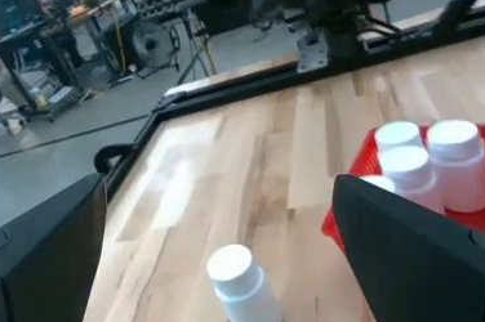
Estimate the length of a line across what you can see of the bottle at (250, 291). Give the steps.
Actual span ≈ 3.7 cm
Edge pixels: (223, 304), (268, 284)
Span in pixels = √((268 − 223)² + (304 − 284)²) = 49 px
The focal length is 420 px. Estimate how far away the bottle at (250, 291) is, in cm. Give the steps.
Depth = focal length × actual span ÷ span in pixels = 420 × 3.7 ÷ 49 = 31.7 cm
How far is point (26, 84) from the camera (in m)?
4.060
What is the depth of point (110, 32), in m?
4.025
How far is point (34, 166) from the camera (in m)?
3.139
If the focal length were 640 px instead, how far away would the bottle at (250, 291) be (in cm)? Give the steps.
Depth = focal length × actual span ÷ span in pixels = 640 × 3.7 ÷ 49 = 48.3 cm
